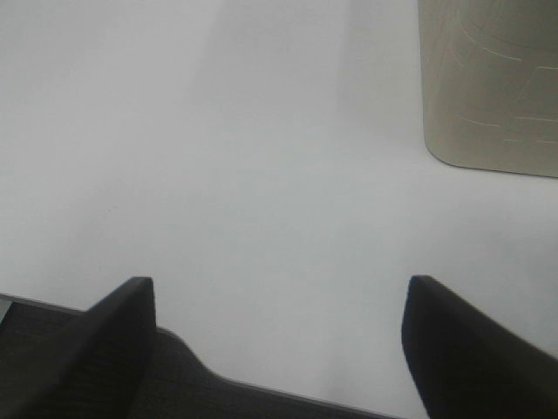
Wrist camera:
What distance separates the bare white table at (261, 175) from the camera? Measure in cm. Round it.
40
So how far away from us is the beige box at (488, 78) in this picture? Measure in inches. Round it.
12
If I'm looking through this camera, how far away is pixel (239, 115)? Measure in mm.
440
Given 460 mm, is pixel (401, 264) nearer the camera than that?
Yes.
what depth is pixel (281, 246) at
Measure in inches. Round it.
14
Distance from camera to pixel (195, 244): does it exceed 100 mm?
Yes.
